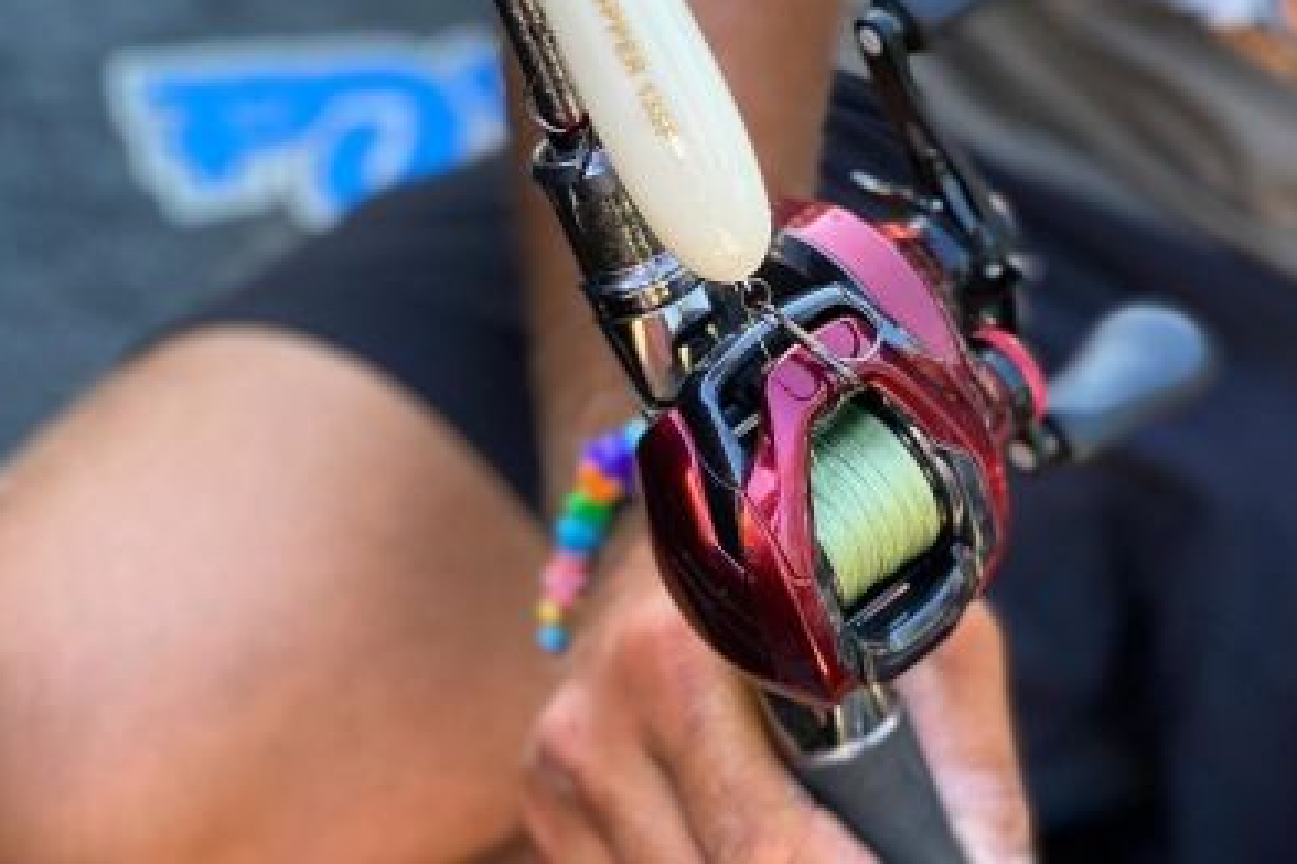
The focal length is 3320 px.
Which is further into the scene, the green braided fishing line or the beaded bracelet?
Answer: beaded bracelet
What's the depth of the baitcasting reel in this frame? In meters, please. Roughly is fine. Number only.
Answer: 0.46
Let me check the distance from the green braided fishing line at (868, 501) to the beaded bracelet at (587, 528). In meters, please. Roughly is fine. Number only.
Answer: 0.15
